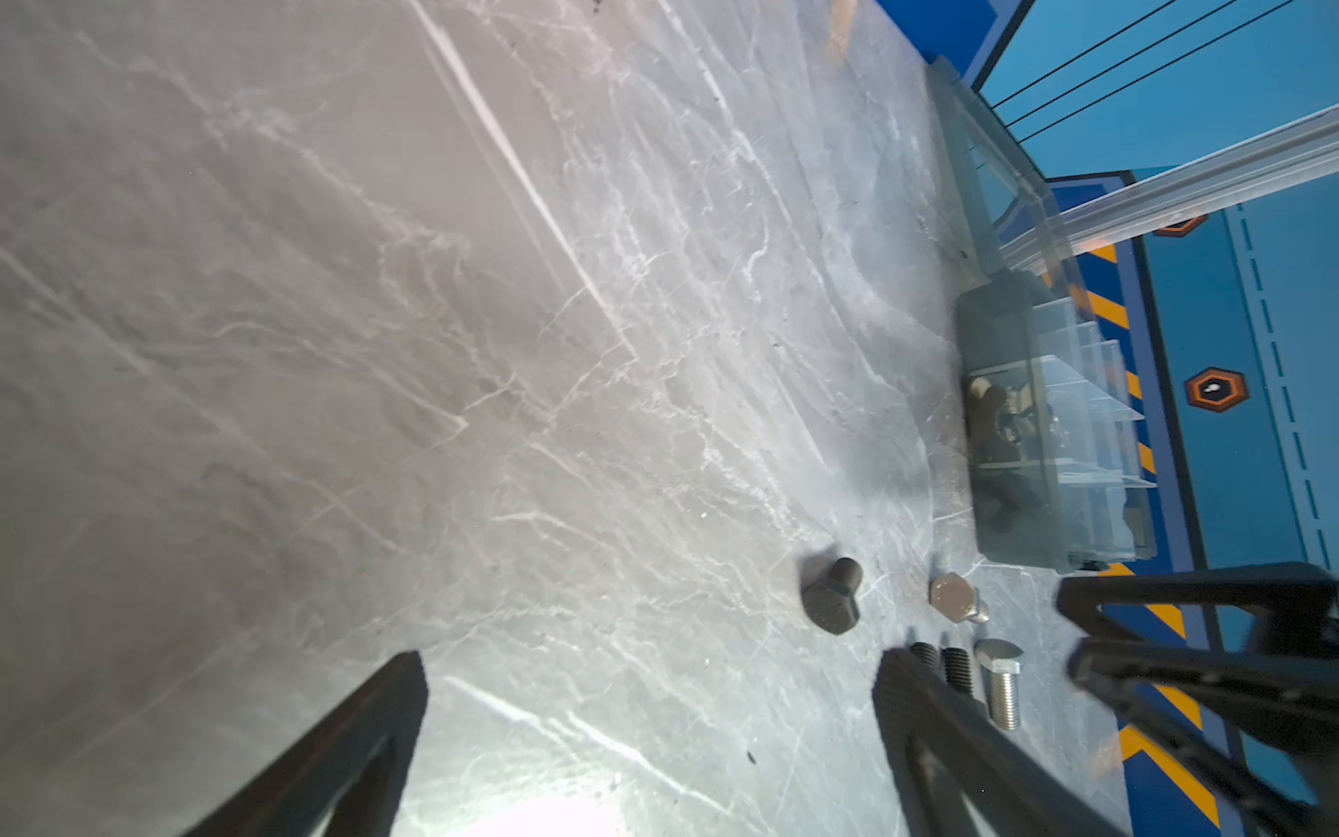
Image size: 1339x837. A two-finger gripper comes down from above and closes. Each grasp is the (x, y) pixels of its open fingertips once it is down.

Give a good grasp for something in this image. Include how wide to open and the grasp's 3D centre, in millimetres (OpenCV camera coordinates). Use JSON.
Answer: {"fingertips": [[787, 565], [866, 608]], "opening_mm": 65, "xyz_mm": [85, 80, 225]}

